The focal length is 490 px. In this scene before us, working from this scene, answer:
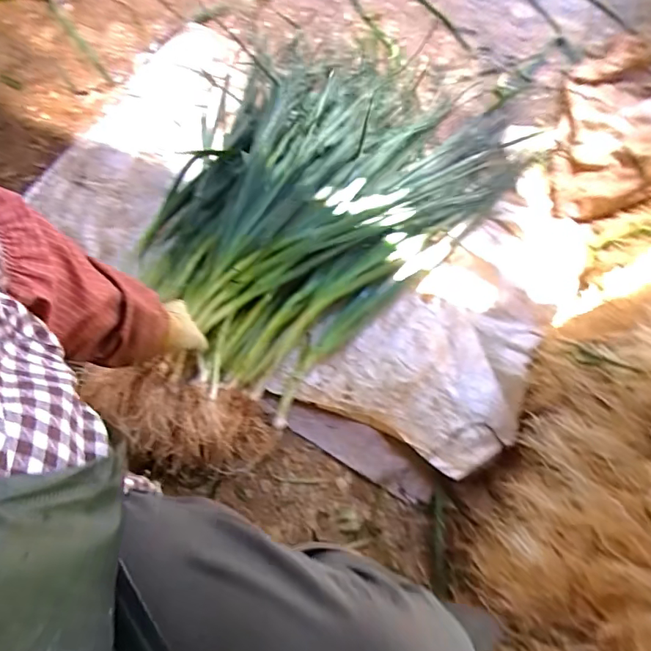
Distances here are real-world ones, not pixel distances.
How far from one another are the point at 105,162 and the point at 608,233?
864mm

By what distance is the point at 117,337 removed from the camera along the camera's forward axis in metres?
0.494

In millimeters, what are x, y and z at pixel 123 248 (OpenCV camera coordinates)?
(-331, -127, 801)

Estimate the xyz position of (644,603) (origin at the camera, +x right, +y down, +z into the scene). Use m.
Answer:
(0.251, 0.219, 0.384)

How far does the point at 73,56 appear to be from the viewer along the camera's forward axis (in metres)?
0.930

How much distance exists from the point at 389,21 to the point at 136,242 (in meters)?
0.741

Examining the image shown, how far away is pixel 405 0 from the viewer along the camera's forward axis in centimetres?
105.5

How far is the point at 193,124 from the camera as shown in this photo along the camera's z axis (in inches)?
34.59

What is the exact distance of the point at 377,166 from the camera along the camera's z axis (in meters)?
0.842

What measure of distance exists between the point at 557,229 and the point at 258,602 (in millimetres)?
803

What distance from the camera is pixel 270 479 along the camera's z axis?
711 millimetres

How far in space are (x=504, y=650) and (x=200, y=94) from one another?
3.107 ft

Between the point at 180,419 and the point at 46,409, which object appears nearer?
the point at 46,409

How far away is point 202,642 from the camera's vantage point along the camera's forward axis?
0.306 metres

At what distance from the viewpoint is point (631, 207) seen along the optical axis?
831 millimetres

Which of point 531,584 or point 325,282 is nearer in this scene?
point 531,584

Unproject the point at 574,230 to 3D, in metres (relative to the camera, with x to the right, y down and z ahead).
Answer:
(0.438, -0.167, 0.861)

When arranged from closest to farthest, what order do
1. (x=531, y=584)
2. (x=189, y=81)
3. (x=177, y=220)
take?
(x=531, y=584), (x=177, y=220), (x=189, y=81)

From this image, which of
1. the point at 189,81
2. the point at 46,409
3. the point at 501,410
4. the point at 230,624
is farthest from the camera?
the point at 189,81

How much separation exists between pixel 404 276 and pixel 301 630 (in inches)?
24.51

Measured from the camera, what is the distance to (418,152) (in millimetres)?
896

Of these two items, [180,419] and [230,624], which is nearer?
[230,624]

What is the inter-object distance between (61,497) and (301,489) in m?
0.539
